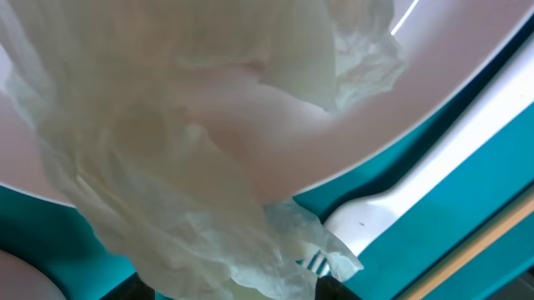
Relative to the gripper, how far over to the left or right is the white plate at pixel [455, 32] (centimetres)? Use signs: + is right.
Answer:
5.6
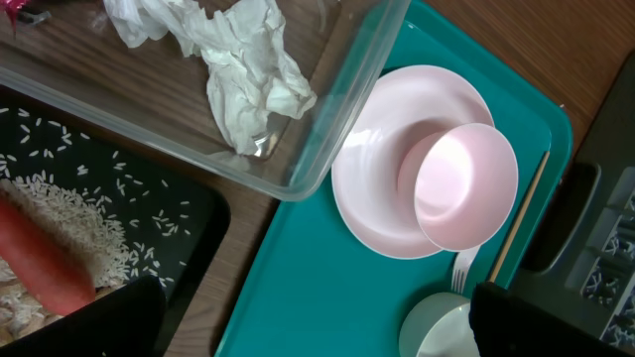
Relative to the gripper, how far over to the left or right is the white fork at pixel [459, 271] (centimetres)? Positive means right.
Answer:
16.1
